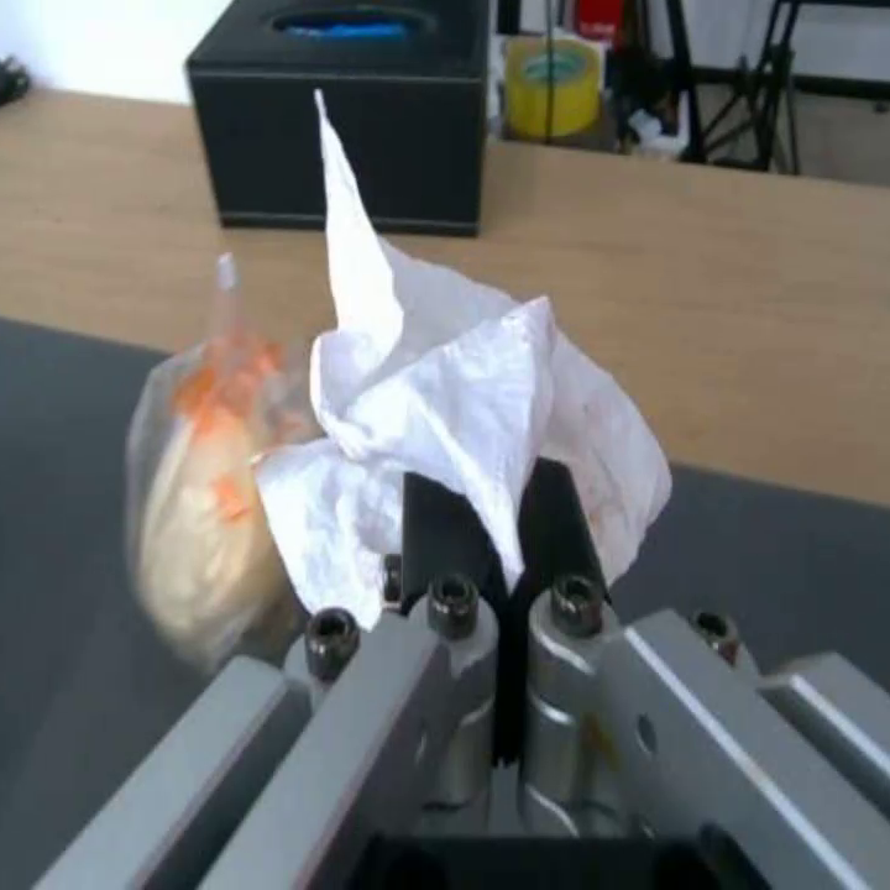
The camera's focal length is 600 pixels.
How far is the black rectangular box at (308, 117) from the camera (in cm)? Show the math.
Physical span ≈ 20.2 cm
Edges: (198, 117), (483, 117)
Apparent span = 483 - 198 = 285 px
Distance from the camera = focal length · physical span / apparent span = 600 · 20.2 / 285 = 42.5 cm
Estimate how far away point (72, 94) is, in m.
0.63
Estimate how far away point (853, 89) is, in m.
2.43
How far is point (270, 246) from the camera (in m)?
0.46
